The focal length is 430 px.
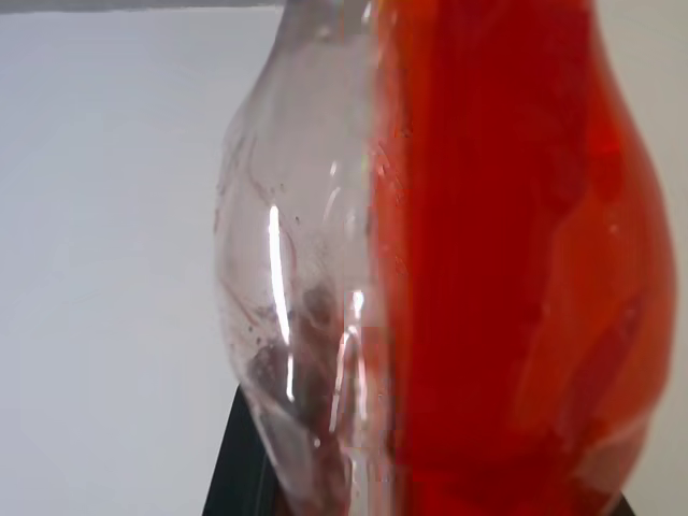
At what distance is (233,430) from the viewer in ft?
0.219

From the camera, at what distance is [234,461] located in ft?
0.210

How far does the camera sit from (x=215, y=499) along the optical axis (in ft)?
0.202

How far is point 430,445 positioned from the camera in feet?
0.227

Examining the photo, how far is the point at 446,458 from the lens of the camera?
0.067m
